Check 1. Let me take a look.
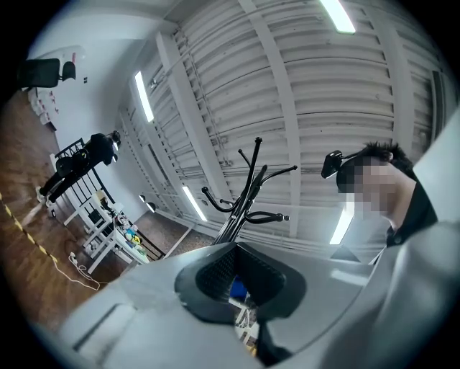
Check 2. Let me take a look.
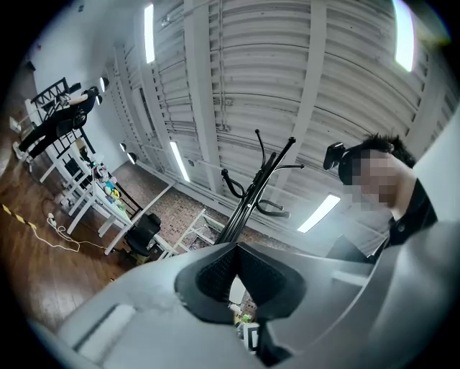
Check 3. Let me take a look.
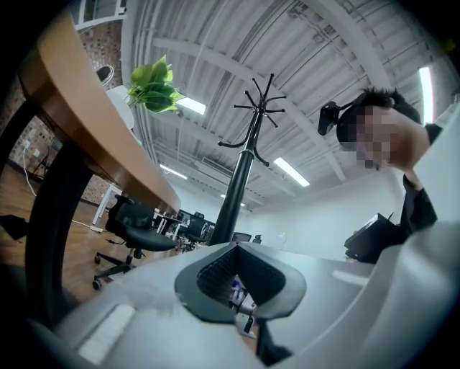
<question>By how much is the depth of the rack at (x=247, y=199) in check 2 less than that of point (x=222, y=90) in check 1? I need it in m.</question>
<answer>1.09 metres</answer>
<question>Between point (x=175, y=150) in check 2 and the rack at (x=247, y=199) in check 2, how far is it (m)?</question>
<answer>2.53 metres</answer>
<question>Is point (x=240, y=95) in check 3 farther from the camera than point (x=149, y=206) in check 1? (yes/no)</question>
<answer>no</answer>
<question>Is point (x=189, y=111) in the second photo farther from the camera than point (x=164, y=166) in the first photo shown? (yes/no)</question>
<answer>no</answer>
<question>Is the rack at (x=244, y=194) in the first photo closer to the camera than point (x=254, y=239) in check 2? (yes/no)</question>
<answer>yes</answer>
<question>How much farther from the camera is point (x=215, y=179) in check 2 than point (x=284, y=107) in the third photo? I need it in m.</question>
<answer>1.40 metres</answer>
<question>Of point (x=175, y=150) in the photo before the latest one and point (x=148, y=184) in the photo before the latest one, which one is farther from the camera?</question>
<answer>point (x=148, y=184) in the photo before the latest one</answer>
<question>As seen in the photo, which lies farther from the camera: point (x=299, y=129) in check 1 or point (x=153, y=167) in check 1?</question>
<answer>point (x=153, y=167) in check 1</answer>
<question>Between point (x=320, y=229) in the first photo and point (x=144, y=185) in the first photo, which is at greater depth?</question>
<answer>point (x=144, y=185) in the first photo</answer>
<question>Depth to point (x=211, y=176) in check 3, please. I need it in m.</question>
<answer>4.22 metres</answer>
